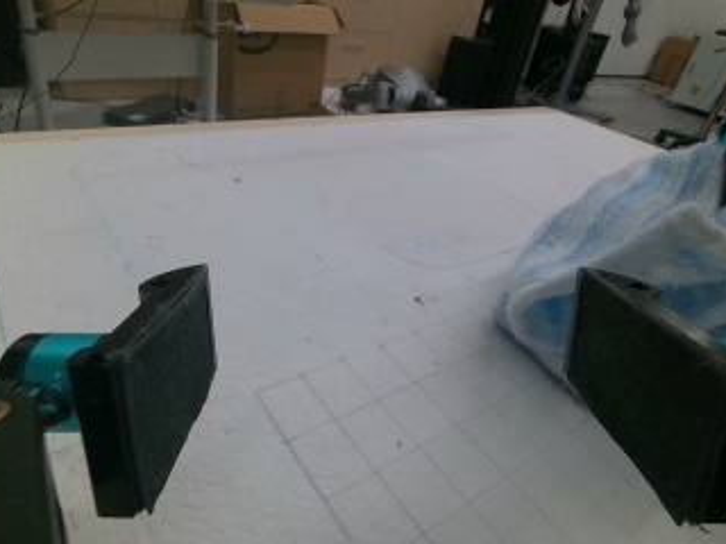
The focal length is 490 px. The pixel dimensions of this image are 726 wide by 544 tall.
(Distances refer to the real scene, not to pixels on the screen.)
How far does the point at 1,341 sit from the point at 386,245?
0.190m

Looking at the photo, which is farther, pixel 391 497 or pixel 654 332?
pixel 391 497

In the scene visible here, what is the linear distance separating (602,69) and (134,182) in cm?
445.3

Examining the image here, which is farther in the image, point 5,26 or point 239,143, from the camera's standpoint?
point 5,26

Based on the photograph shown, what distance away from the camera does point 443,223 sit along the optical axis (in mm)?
326

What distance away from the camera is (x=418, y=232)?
0.310m

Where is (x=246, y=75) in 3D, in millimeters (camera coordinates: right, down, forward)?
(-548, -920, 2282)

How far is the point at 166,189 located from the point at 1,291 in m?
0.121

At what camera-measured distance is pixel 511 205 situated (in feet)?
1.216

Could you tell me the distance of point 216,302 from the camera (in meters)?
0.218

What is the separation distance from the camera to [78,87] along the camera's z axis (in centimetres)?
213.6

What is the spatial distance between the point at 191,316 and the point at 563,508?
14.0cm

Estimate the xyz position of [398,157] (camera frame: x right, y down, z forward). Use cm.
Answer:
(2.9, -9.6, 41.6)

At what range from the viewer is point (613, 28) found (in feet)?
12.154

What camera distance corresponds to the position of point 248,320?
0.211 meters

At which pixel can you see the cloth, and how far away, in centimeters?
(656, 239), 17.4 centimeters

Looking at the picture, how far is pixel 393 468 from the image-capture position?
16.4 cm

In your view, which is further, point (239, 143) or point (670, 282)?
point (239, 143)
